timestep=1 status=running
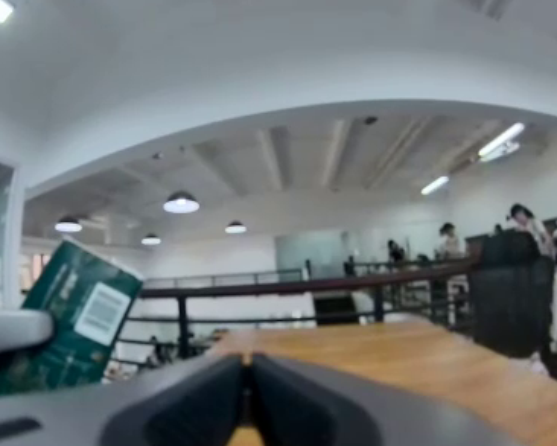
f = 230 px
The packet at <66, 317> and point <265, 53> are 2.16 m apart.
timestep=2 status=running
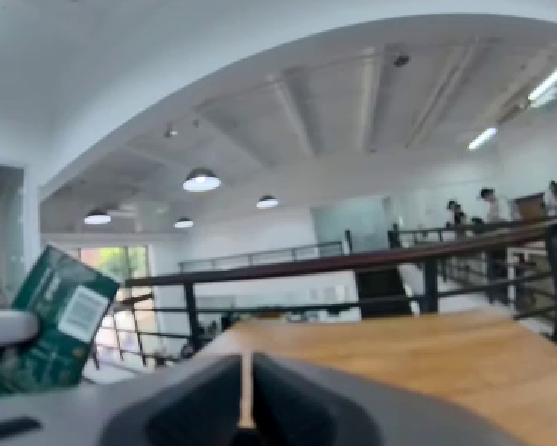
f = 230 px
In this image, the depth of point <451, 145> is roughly 5.90 m.
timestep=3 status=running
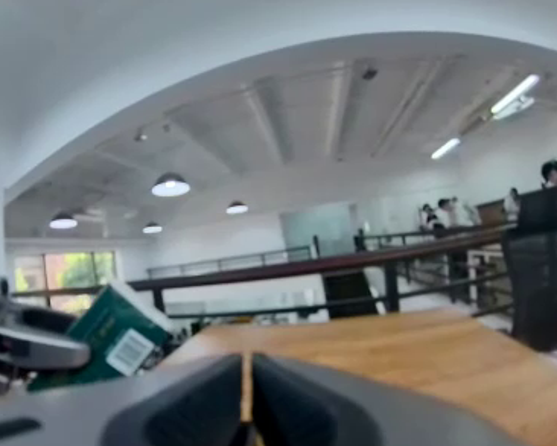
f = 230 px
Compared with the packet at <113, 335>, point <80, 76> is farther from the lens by 1.31 m.
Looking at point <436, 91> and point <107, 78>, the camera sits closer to point <107, 78>.
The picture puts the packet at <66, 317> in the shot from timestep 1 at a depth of 0.12 m.
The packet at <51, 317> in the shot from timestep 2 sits 0.13 m from the camera.
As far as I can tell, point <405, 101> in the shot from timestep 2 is 4.28 m from the camera.
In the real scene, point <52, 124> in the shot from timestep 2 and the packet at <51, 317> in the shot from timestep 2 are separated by 3.48 m, point to point.
